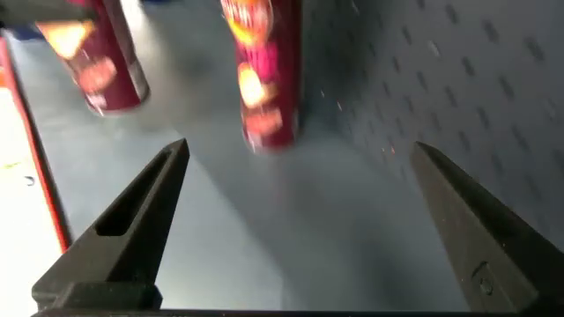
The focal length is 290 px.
### How far does the camera sit from point (234, 250)? Measure in inches.
10.6 in

### Let me know the depth of point (145, 57). Measure in inches.
18.3 in

### For this image, determine the depth of point (359, 202). Measure in inches.
11.7 in

### Find the depth of point (436, 130). Measure in inches.
10.0 in

### Point (65, 193) — depth? Measure in inches.
12.2 in

